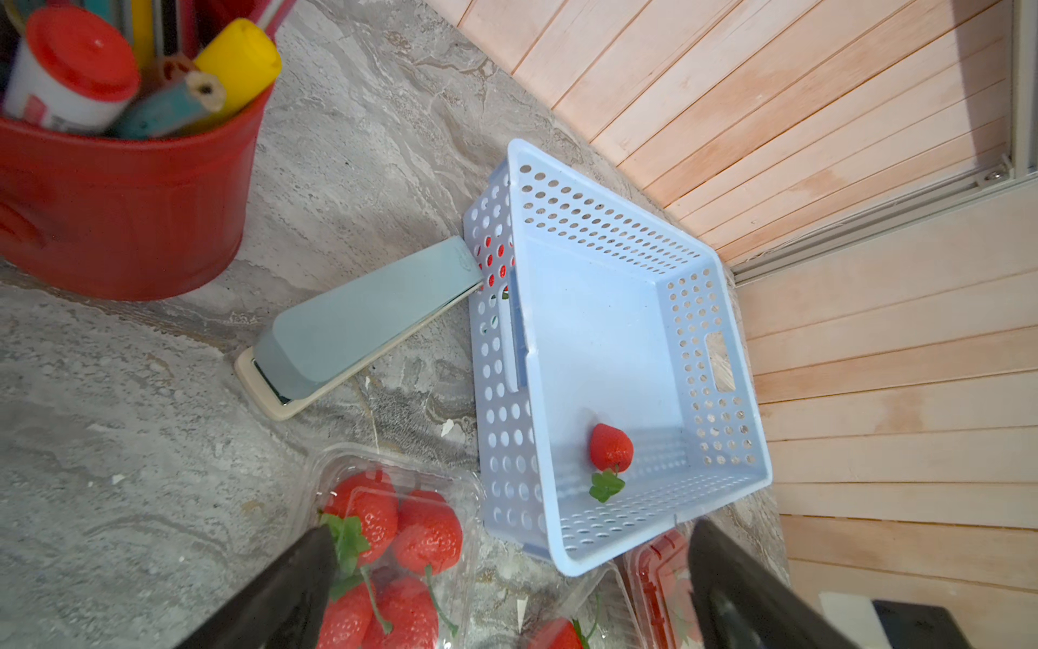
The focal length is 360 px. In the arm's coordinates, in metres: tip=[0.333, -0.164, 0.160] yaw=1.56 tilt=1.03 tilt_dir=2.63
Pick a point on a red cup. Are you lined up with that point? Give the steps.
Red cup: at (122, 214)
Where the gripper would land if lowered straight down: (368, 516)
Error right in the picture ≈ -0.104 m
Error up in the picture ≈ 0.086 m
Picture right, in the arm's axes = (cos(yaw), sin(yaw)) = (cos(1.56), sin(1.56)) = (0.011, 1.000)
Picture up, in the arm's axes = (-sin(yaw), cos(yaw)) = (-1.000, 0.011)
Move = error right × picture right + error up × picture up = -0.104 × (0.011, 1.000) + 0.086 × (-1.000, 0.011) = (-0.087, -0.103) m
Goal = tip + move = (0.333, -0.164) + (-0.087, -0.103) = (0.246, -0.267) m
Distance to move = √((-0.087)² + (-0.103)²) = 0.135 m
Lined up (within 0.02 m)? 0.135 ≥ 0.02, so no
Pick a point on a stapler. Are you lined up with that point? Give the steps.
Stapler: at (360, 320)
Where the gripper would land if lowered straight down: (368, 516)
Error right in the picture ≈ -0.024 m
Error up in the picture ≈ 0.080 m
Picture right, in the arm's axes = (cos(yaw), sin(yaw)) = (cos(1.56), sin(1.56)) = (0.011, 1.000)
Picture up, in the arm's axes = (-sin(yaw), cos(yaw)) = (-1.000, 0.011)
Move = error right × picture right + error up × picture up = -0.024 × (0.011, 1.000) + 0.080 × (-1.000, 0.011) = (-0.080, -0.023) m
Goal = tip + move = (0.333, -0.164) + (-0.080, -0.023) = (0.253, -0.187) m
Distance to move = √((-0.080)² + (-0.023)²) = 0.083 m
Lined up (within 0.02 m)? 0.083 ≥ 0.02, so no
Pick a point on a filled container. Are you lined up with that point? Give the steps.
Filled container: at (393, 550)
Where the gripper would land if lowered straight down: (368, 516)
Error right in the picture ≈ 0.016 m
Error up in the picture ≈ -0.015 m
Picture right, in the arm's axes = (cos(yaw), sin(yaw)) = (cos(1.56), sin(1.56)) = (0.011, 1.000)
Picture up, in the arm's axes = (-sin(yaw), cos(yaw)) = (-1.000, 0.011)
Move = error right × picture right + error up × picture up = 0.016 × (0.011, 1.000) + (-0.015) × (-1.000, 0.011) = (0.015, 0.016) m
Goal = tip + move = (0.333, -0.164) + (0.015, 0.016) = (0.348, -0.148) m
Distance to move = √(0.015² + 0.016²) = 0.022 m
Lined up (within 0.02 m)? 0.022 ≥ 0.02, so no
